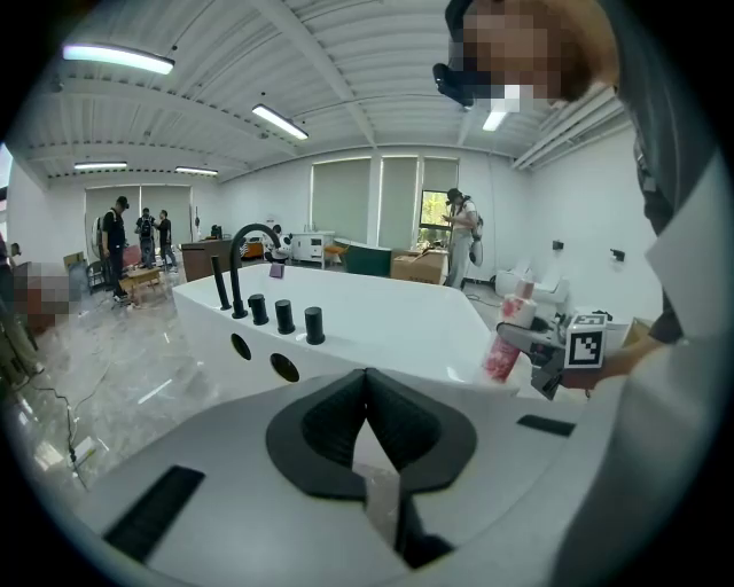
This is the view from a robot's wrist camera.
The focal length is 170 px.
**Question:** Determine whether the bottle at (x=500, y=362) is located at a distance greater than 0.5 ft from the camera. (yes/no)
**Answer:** yes

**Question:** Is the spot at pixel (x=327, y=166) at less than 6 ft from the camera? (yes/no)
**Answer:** no

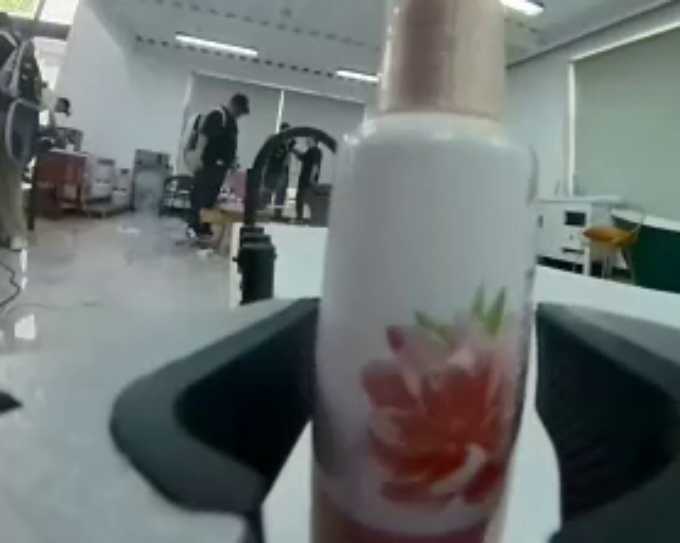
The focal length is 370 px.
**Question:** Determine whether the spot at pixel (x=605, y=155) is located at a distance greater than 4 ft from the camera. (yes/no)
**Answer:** yes

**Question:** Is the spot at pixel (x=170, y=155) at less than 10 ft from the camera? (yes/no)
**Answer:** no

